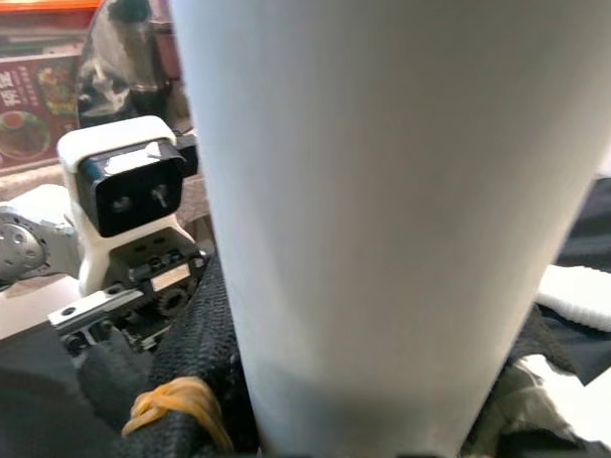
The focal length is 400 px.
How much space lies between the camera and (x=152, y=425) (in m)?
0.063

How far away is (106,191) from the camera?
161mm

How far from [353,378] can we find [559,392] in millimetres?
36

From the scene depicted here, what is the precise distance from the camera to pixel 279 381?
6.3cm

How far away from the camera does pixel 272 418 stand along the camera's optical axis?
6.7 centimetres

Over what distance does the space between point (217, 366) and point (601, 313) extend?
1.220 ft

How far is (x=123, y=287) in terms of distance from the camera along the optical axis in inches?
7.35

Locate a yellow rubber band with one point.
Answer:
(176, 402)

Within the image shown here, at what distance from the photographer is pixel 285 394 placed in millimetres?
64

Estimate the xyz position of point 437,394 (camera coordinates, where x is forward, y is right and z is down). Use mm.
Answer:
(61, 20, 25)

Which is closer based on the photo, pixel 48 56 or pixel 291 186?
pixel 291 186

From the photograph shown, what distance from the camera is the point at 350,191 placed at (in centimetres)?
4.2

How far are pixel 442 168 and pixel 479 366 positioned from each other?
3.7 centimetres

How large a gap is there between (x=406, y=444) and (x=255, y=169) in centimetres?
5.2

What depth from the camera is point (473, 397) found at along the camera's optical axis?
2.59 inches

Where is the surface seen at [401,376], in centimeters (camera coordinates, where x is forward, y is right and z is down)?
(5.7, 1.4, 2.1)

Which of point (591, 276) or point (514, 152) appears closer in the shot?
point (514, 152)

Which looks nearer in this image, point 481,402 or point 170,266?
point 481,402
